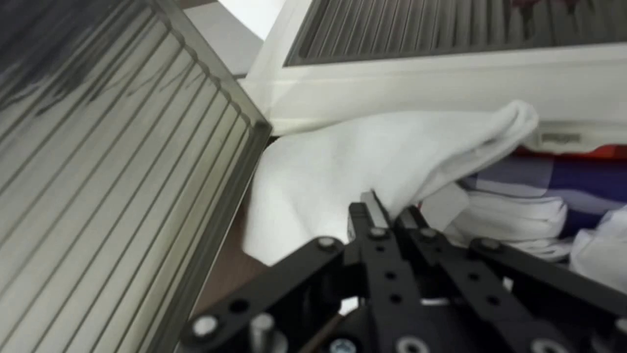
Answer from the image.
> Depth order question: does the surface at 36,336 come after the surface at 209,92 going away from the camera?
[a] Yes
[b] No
[b] No
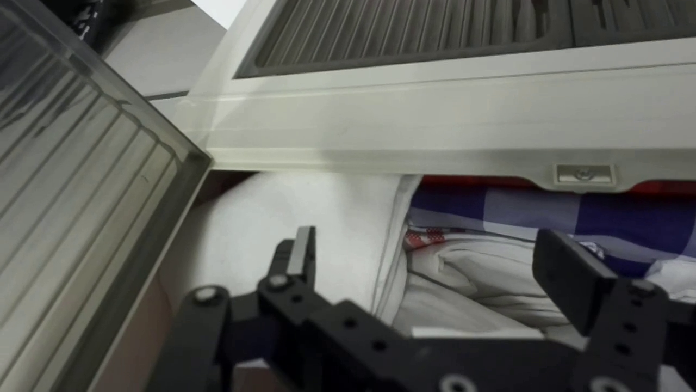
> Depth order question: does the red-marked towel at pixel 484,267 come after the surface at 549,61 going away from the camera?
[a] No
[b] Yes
[b] Yes
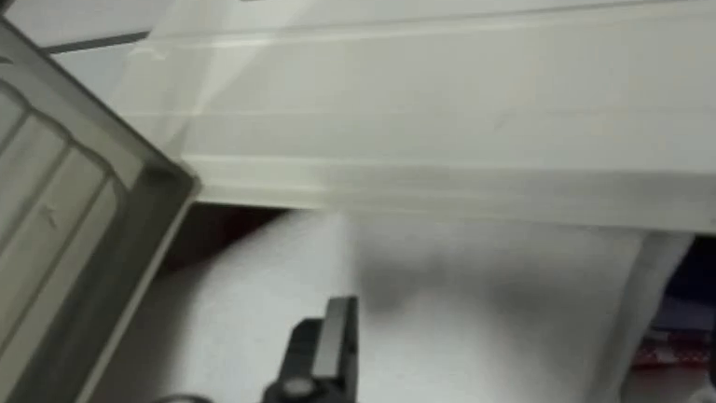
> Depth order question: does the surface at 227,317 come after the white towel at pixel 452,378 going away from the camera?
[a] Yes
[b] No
[a] Yes
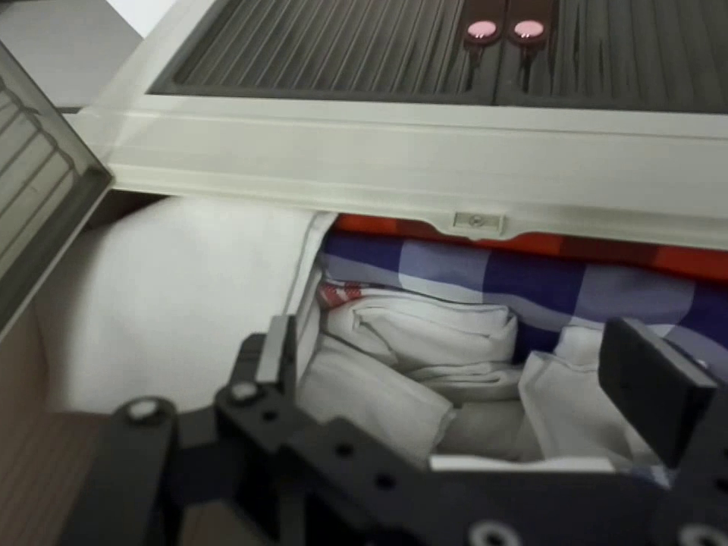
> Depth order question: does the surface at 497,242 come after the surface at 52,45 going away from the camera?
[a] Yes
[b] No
[b] No
